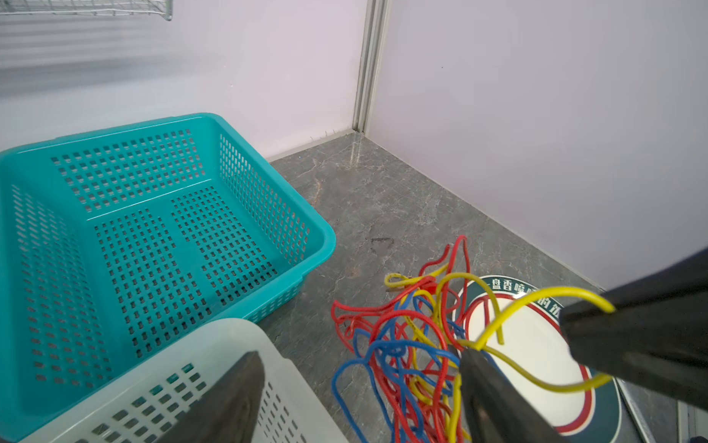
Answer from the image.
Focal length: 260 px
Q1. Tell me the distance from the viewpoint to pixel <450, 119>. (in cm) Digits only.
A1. 56.2

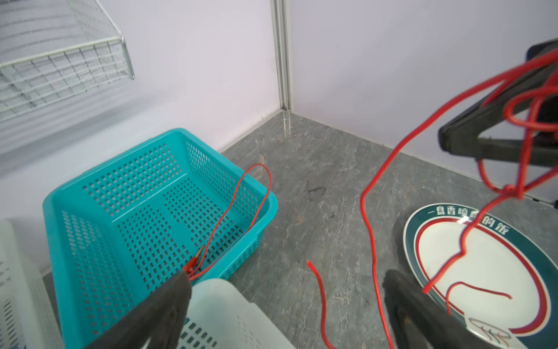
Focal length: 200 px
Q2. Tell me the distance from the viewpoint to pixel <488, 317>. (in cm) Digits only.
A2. 25.8

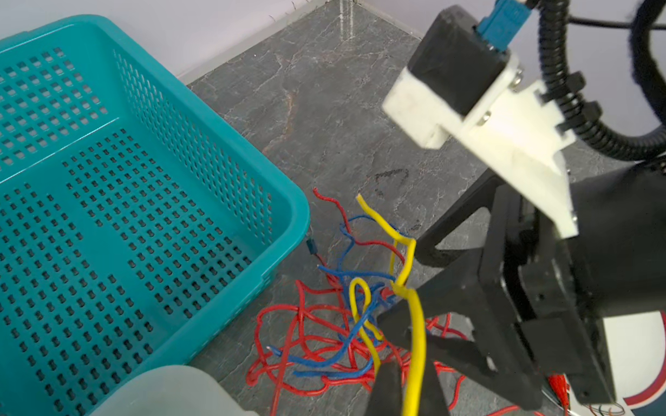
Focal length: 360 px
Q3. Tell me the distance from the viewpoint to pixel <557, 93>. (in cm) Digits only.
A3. 10.5

